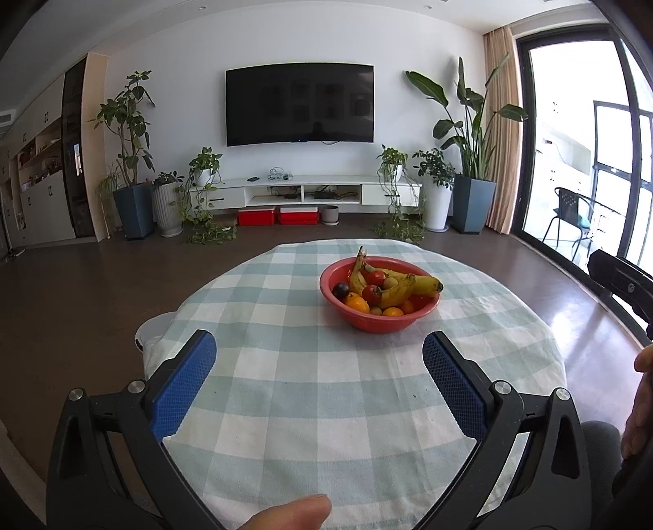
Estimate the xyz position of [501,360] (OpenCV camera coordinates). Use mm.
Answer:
(293, 159, 302)

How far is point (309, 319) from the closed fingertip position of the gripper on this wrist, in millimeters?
306

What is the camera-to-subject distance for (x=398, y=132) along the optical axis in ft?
6.905

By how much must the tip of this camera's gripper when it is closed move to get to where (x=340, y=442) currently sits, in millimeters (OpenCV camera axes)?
(26, 169, 100)

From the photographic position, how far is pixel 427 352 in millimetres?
103

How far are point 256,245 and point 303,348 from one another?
5.397 ft

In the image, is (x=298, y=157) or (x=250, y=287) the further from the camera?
(x=298, y=157)

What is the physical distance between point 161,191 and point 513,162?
343.1cm

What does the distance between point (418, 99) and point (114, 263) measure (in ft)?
10.493

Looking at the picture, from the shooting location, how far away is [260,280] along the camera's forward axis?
54.4cm

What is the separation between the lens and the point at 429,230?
222.2 cm

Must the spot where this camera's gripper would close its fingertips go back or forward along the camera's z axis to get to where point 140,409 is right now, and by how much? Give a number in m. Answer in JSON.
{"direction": "back", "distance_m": 0.079}

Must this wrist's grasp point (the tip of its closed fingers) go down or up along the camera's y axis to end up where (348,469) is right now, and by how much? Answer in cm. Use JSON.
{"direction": "down", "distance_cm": 18.5}

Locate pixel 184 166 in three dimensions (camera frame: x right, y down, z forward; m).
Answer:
(-1.332, -0.943, 2.142)

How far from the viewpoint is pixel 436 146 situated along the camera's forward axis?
2151mm

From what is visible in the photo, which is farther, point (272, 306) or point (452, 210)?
point (452, 210)

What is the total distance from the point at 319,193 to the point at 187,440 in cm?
223.0

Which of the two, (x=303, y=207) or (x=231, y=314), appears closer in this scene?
(x=231, y=314)

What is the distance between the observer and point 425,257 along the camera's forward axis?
25.42 inches

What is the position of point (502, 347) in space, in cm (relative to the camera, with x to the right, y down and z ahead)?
(30.9, 14.6, 32.4)

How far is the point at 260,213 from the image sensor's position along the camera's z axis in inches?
88.89

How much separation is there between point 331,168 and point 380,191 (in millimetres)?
558

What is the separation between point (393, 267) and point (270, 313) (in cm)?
25.2

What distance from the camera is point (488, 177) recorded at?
217.3 cm

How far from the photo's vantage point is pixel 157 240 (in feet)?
6.847
